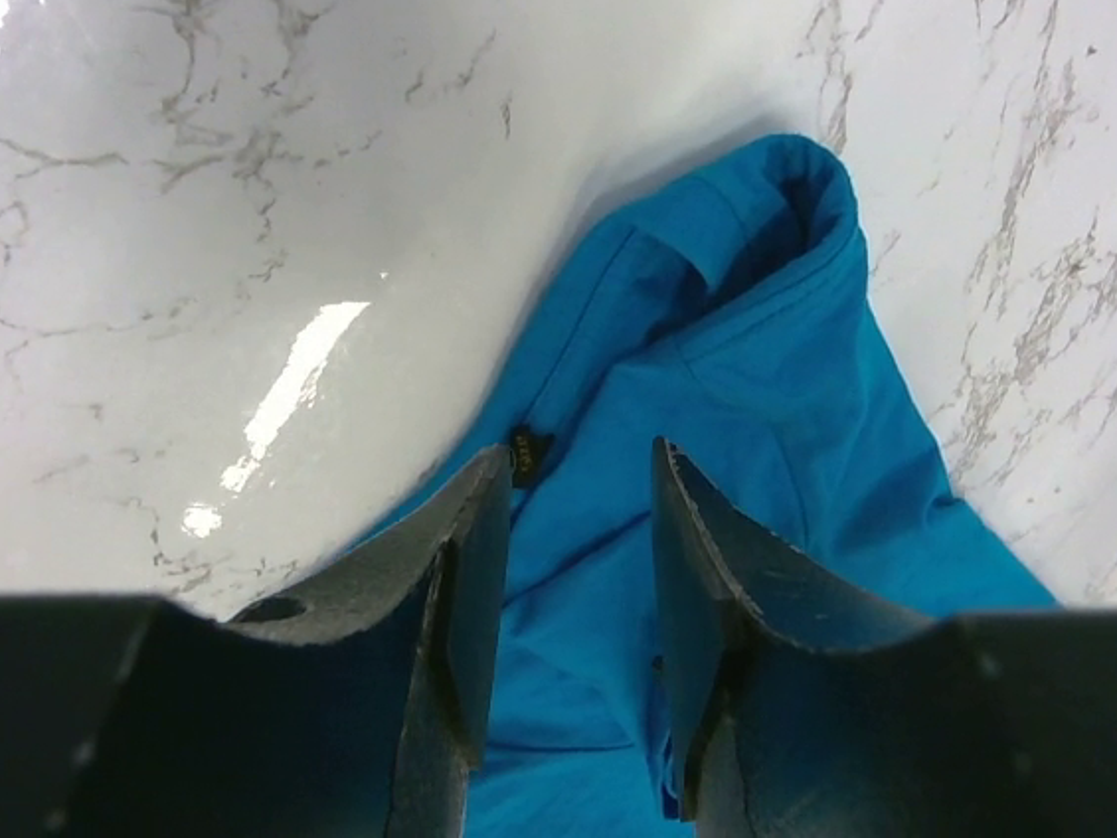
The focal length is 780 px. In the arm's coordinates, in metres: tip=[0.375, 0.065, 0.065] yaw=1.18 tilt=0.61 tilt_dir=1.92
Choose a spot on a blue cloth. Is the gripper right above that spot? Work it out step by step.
Blue cloth: at (706, 323)
Spot straight below the gripper: (475, 351)
Gap right in the image ≈ 0.052 m
Gap up in the image ≈ 0.006 m
Image right, in the arm's axes = (cos(yaw), sin(yaw)) = (cos(1.18), sin(1.18)) = (0.381, 0.925)
Image up, in the arm's axes = (-sin(yaw), cos(yaw)) = (-0.925, 0.381)
Move = gap right · image right + gap up · image up = 0.052 · (0.381, 0.925) + 0.006 · (-0.925, 0.381) = (0.014, 0.050) m
Goal = tip + move = (0.375, 0.065) + (0.014, 0.050) = (0.389, 0.115) m
Length of the move = √(0.014² + 0.050²) = 0.052 m
Lined up (within 0.02 m)? 0.052 ≥ 0.02, so no
